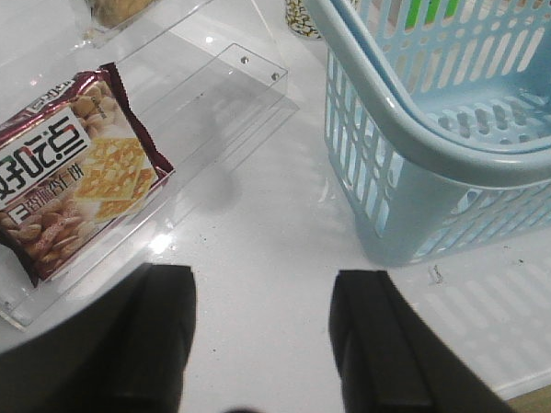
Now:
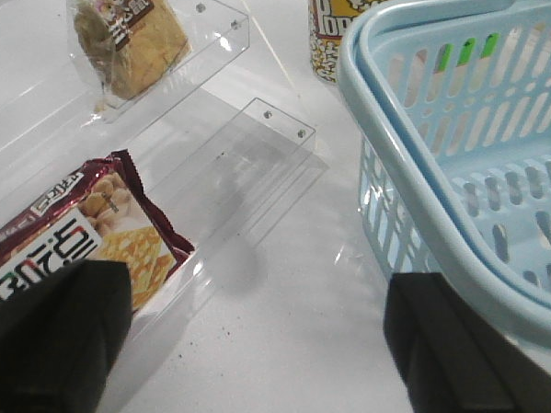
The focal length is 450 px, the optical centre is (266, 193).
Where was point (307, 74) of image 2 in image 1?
[282, 29]
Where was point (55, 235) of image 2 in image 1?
[49, 128]
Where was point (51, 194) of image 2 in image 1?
[46, 97]
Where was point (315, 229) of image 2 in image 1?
[285, 158]
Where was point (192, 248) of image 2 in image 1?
[172, 169]
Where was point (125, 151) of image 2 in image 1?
[112, 63]
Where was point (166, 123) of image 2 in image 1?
[149, 68]
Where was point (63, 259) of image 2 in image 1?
[56, 153]
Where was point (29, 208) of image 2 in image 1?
[26, 108]
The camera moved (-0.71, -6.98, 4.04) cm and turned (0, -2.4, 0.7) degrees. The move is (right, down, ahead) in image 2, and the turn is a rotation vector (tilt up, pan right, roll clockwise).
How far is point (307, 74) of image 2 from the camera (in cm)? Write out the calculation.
Same point in image 1: (282, 29)
Lens distortion: small
Corrected for the turn = (282, 29) rotated by (0, 2.4, -0.7) degrees = (299, 28)
Shift in y = 28 - 74 = -46 px
Pixels from centre = 28 - 193 = -165 px
Depth = (focal length · move down - pixels from centre · move ahead) / shift = (450 · (-6.98) - (-165) · 4.04) / (-46) = (-3141 - (-666.6)) / (-46) = -2474.4 / (-46) = 53.8 cm
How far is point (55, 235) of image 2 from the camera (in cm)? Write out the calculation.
Same point in image 1: (49, 128)
Lens distortion: small
Corrected for the turn = (49, 128) rotated by (0, 2.4, -0.7) degrees = (71, 132)
Shift in y = 132 - 235 = -103 px
Pixels from centre = 132 - 193 = -61 px
Depth = (focal length · move down - pixels from centre · move ahead) / shift = (450 · (-6.98) - (-61) · 4.04) / (-103) = (-3141 - (-246.44)) / (-103) = -2894.56 / (-103) = 28.1 cm
